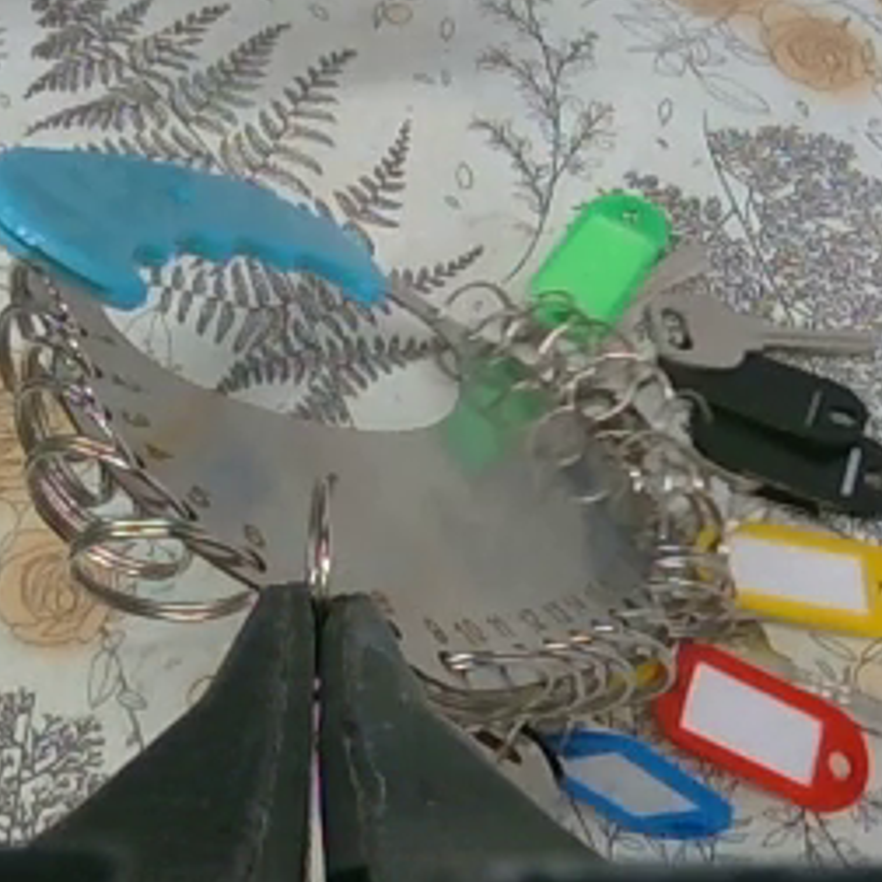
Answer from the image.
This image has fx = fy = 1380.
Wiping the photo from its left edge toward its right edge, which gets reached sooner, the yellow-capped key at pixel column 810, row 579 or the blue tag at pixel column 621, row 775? the blue tag
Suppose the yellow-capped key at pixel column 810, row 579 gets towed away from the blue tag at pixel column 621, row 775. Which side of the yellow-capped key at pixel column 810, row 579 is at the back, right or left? left
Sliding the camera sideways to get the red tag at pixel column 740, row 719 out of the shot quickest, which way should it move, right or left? left
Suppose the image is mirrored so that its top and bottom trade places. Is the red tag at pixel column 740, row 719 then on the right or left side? right
